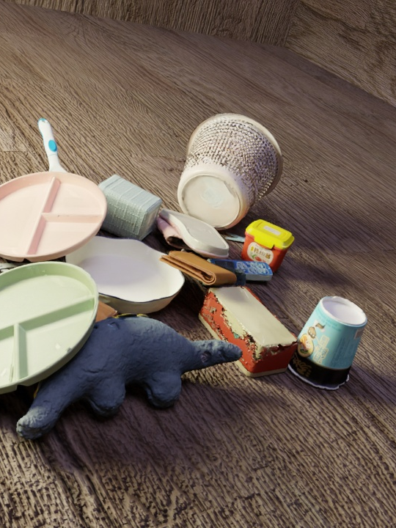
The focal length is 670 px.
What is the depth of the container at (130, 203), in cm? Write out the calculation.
Opposite edges: (121, 177), (122, 237)
Physical size across the line of sight ≈ 11.7 cm
Apparent size = √((122 − 121)² + (237 − 177)²) = 60 px
Depth = focal length × physical size / apparent size = 670 × 11.7 / 60 = 130.6 cm
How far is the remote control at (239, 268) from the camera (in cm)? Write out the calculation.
Opposite edges: (210, 262), (269, 266)
Physical size across the line of sight ≈ 11.5 cm
Apparent size = √((269 − 210)² + (266 − 262)²) = 59 px
Depth = focal length × physical size / apparent size = 670 × 11.5 / 59 = 130.6 cm
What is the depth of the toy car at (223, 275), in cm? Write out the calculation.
Opposite edges: (196, 268), (245, 282)
Physical size across the line of sight ≈ 9.4 cm
Apparent size = √((245 − 196)² + (282 − 268)²) = 51 px
Depth = focal length × physical size / apparent size = 670 × 9.4 / 51 = 123.5 cm
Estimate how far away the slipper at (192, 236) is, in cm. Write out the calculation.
Opposite edges: (156, 223), (229, 247)
Physical size across the line of sight ≈ 14.8 cm
Apparent size = √((229 − 156)² + (247 − 223)²) = 77 px
Depth = focal length × physical size / apparent size = 670 × 14.8 / 77 = 128.8 cm
